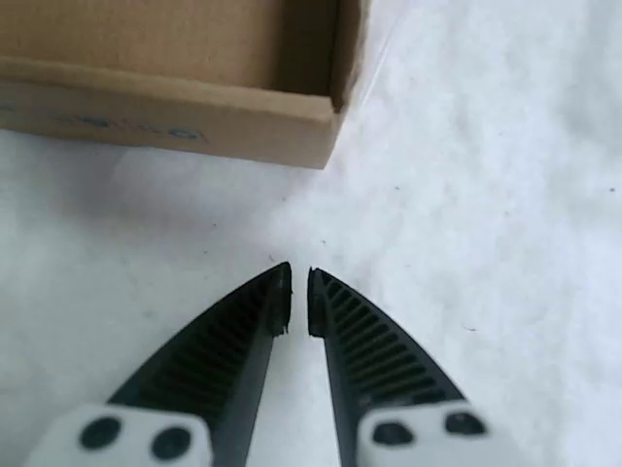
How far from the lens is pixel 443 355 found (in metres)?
0.16

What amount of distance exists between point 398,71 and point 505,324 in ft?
0.34

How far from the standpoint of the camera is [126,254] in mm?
162

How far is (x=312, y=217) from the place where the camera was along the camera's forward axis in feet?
0.54

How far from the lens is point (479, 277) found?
16.3cm

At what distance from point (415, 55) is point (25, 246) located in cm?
16.2

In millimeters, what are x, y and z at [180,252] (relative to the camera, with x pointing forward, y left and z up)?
(162, 52, -7)

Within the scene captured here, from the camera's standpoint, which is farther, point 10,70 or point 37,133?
point 37,133

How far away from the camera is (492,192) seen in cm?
16.6

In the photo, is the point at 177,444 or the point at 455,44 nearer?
the point at 177,444

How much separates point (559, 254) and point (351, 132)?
3.54 inches

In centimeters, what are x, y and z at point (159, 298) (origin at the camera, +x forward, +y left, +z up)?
(16.0, 5.9, -2.3)

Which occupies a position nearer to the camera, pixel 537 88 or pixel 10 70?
pixel 10 70

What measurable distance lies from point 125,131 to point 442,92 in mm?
114

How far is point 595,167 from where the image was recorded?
0.548ft

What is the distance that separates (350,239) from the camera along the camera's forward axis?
0.16m

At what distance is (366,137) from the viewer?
0.17 metres

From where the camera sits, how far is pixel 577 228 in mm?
165

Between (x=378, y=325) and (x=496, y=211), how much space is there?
0.08 metres

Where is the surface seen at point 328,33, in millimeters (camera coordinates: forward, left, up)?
(164, -3, 75)

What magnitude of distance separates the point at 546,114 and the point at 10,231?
0.675 feet
